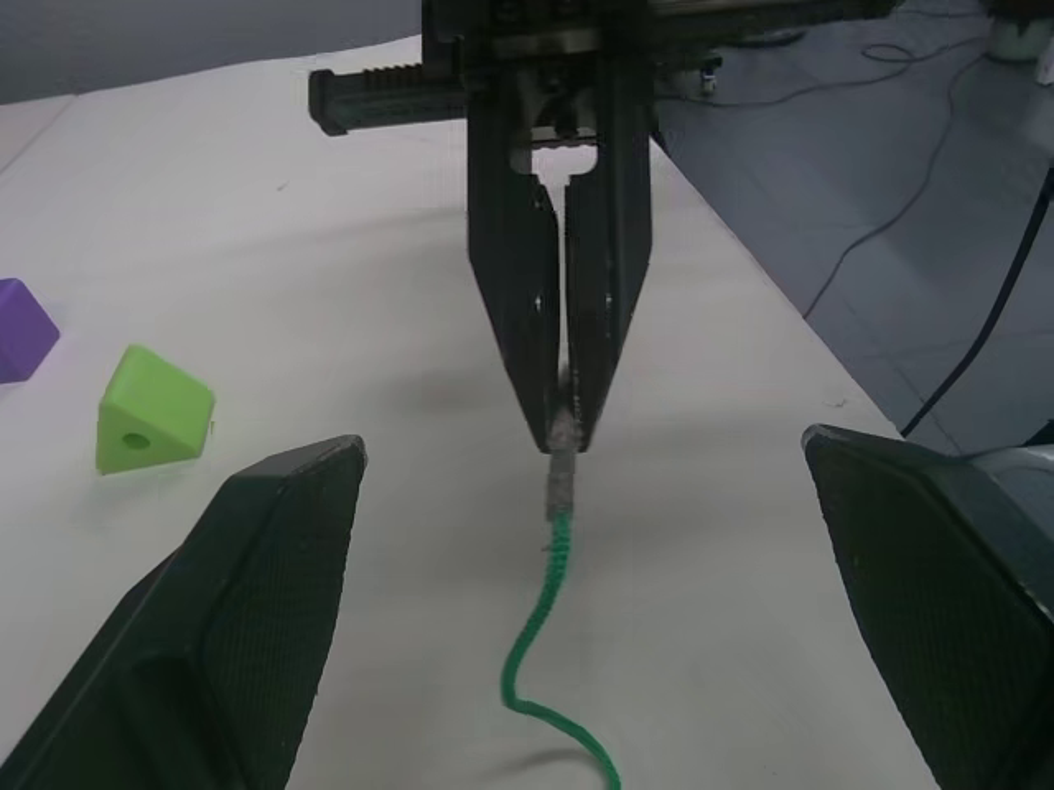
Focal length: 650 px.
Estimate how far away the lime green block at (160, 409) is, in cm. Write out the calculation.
True size ≈ 3.5 cm
Endpoints: (97, 409), (213, 409)
Apparent size = 213 − 97 = 116 px
Distance = focal length × true size ÷ apparent size = 650 × 3.5 ÷ 116 = 19.6 cm
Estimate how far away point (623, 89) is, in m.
0.123
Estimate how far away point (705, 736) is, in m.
0.129
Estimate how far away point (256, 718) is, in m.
0.064
